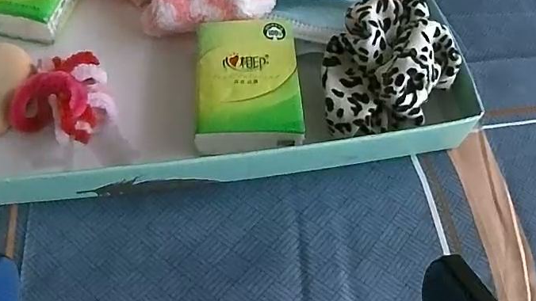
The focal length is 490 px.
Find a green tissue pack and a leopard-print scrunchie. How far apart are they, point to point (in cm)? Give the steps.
Green tissue pack: pixel (248, 84), depth ≈ 20.9 cm
Leopard-print scrunchie: pixel (391, 66), depth ≈ 19.4 cm
Difference in the image plane ≈ 5.9 cm
Depth difference = 20.9 - 19.4 = 1.5 cm
Total distance = sqrt(difference in the image plane^2 + depth difference^2) = sqrt(5.9^2 + 1.5^2) = 6.1 cm
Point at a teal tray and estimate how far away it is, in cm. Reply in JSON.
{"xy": [144, 179], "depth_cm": 19.3}
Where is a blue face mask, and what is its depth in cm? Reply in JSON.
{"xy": [319, 3], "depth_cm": 25.5}
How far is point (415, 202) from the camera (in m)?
0.204
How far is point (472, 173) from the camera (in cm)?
21.2
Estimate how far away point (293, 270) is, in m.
0.187
